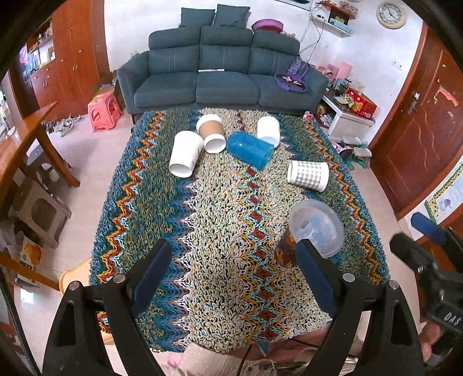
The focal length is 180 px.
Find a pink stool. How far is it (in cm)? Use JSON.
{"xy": [104, 111], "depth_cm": 130.4}
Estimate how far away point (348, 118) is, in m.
1.367
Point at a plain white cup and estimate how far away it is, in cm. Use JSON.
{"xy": [268, 130], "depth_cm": 44.0}
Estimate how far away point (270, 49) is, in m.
1.479
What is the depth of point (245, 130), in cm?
50.7
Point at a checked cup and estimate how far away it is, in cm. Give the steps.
Location: (308, 175)
Endpoints: (306, 188), (309, 161)
Size in pixels = √((309 − 306)² + (188 − 161)²) = 27 px
Actual size ≈ 5.9 cm
Depth = focal length × actual size / size in pixels = 180 × 5.9 / 27 = 39.3 cm
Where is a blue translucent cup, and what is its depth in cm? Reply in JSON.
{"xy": [250, 148], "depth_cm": 38.5}
